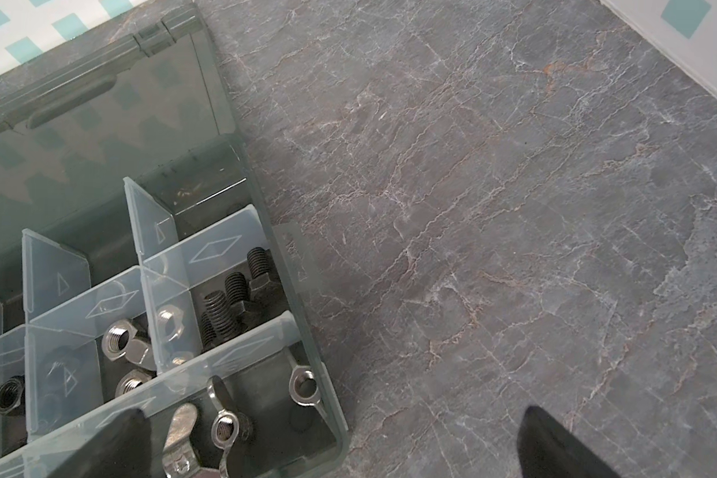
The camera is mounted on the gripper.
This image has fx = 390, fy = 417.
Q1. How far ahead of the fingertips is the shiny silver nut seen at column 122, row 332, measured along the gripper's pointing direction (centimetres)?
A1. Approx. 14.2 cm.

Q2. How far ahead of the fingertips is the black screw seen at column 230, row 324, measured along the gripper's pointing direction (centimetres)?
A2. Approx. 11.1 cm.

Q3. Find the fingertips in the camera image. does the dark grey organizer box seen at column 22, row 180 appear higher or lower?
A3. In the camera image, the dark grey organizer box seen at column 22, row 180 appears higher than the fingertips.

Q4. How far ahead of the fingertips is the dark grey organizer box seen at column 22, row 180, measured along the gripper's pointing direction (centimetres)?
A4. Approx. 27.2 cm.

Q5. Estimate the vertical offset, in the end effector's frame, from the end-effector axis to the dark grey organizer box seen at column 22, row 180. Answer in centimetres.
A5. Go 4.5 cm down.

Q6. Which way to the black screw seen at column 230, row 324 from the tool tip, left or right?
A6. Left for the black screw seen at column 230, row 324.

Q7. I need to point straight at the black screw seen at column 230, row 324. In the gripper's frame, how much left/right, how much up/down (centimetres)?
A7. The sideways and vertical offset from the gripper's axis to the black screw seen at column 230, row 324 is 5.7 cm to the left and 6.4 cm down.

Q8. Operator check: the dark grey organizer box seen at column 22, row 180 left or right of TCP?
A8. From what I can see, left.

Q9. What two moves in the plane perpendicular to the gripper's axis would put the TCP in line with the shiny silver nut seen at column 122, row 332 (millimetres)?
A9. Move the gripper 142 mm to the left and 97 mm down.

